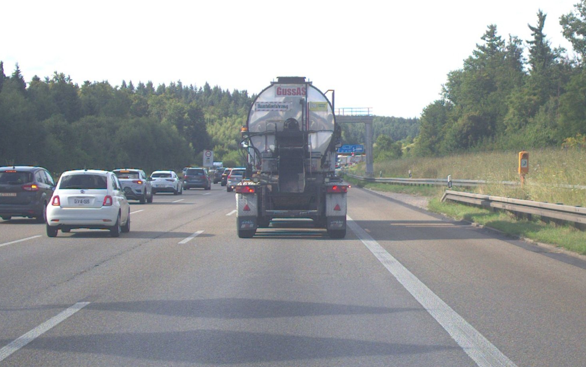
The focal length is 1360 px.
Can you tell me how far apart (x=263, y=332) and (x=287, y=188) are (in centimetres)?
1686

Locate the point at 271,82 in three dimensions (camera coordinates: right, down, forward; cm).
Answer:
(-48, -220, 3010)

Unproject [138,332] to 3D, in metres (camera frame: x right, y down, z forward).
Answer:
(-1.45, 1.39, 12.78)

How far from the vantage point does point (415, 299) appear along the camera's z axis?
52.1ft

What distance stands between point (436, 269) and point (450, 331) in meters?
8.14

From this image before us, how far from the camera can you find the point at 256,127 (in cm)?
3513

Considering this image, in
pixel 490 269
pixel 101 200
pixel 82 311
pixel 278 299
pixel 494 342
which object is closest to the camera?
pixel 494 342

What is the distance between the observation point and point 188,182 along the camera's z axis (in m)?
79.3

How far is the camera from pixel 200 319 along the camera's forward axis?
13.8 metres

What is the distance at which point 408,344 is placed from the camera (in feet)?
38.7

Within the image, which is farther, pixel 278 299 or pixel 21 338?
pixel 278 299

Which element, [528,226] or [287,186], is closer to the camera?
[287,186]

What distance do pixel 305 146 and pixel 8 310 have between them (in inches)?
620

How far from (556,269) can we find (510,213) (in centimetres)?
1817

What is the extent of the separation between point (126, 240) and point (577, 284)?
42.3 feet

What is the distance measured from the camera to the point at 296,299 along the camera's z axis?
15.9 meters

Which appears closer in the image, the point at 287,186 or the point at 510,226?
the point at 287,186

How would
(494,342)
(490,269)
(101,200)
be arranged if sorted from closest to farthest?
(494,342) < (490,269) < (101,200)

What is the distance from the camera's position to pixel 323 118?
30.1 meters

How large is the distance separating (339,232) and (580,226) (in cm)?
523

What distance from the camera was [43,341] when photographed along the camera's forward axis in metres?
12.1

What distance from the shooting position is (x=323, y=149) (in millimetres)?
30085

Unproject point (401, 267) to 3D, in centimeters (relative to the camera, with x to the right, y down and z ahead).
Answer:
(167, 128, 2094)
